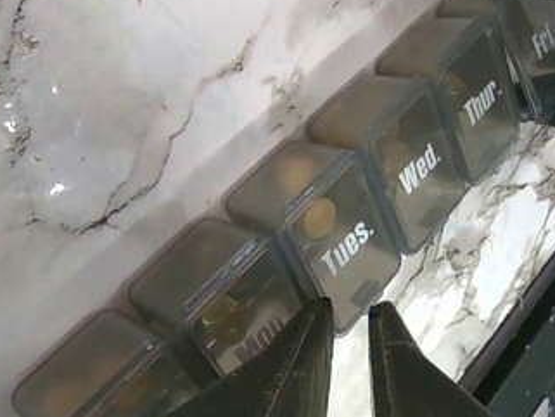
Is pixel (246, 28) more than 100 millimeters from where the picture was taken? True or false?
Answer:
True.
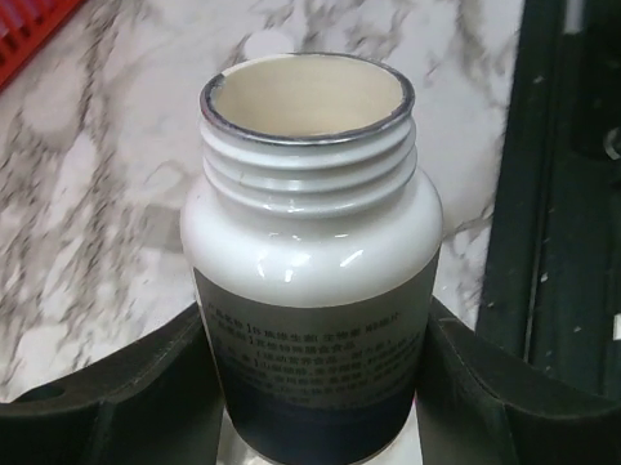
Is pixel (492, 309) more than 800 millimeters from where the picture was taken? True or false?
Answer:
False.
